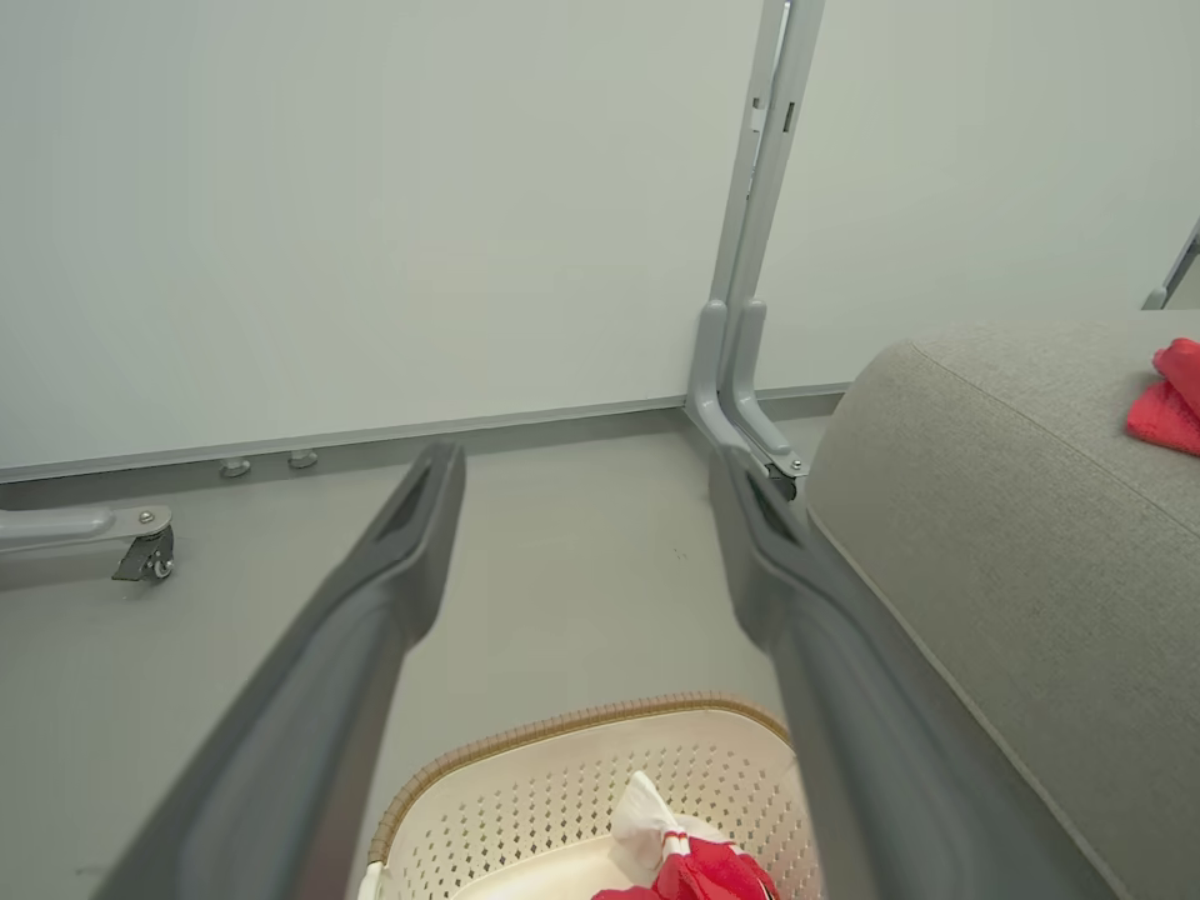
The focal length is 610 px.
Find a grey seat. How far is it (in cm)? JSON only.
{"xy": [1120, 585], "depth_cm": 38.0}
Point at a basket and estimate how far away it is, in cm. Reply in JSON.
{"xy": [498, 816], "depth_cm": 44.0}
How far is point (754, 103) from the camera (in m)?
0.741
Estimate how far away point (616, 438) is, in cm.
97.6
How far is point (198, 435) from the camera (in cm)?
74.8
